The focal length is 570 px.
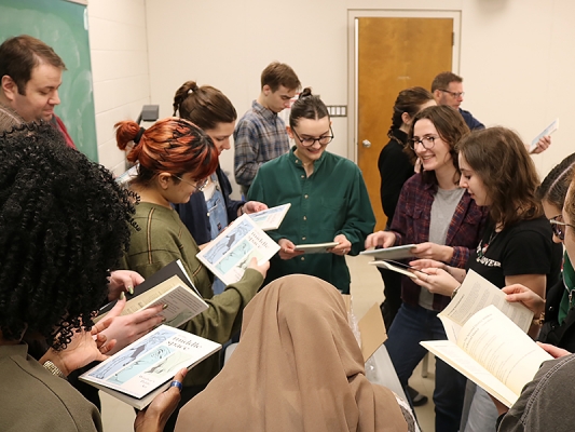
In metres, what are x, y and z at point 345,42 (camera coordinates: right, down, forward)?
(0.62, -1.84, 6.02)

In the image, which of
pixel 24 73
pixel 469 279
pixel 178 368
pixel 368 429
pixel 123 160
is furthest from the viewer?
pixel 123 160

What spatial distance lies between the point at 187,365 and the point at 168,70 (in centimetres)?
496

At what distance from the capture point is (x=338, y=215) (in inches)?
109

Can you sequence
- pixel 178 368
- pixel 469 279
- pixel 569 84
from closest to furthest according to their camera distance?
1. pixel 178 368
2. pixel 469 279
3. pixel 569 84

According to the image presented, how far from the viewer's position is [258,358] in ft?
4.21

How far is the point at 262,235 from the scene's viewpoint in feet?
7.68

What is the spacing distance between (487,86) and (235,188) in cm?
298

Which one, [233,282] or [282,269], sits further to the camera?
[282,269]

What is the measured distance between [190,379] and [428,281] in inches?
39.4

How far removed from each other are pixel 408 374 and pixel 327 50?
13.9 feet

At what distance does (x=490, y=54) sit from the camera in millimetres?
6129

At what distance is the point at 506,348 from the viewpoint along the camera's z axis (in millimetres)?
1566

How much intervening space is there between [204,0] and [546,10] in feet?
12.0

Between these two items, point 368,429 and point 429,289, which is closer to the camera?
point 368,429

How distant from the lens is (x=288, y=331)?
1303mm

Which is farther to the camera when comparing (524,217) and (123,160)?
(123,160)

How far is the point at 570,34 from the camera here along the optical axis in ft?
20.1

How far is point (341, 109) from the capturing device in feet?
20.3

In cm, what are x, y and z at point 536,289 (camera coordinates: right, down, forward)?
(90, 27, 202)

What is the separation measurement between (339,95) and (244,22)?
1.26 m

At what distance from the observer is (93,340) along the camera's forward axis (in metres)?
1.53

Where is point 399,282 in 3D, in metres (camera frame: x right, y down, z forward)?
(0.65, 0.38, 3.27)
